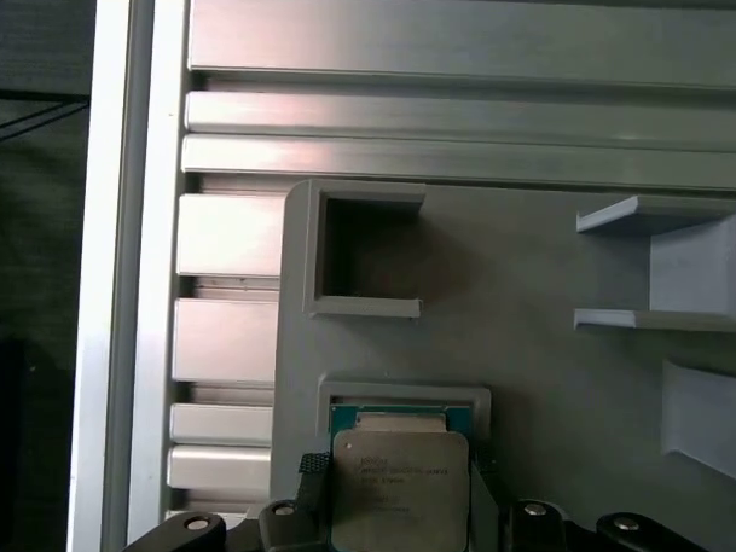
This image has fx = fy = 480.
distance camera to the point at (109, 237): 18.2 cm
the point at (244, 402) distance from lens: 18.2 cm
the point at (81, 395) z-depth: 18.0 cm
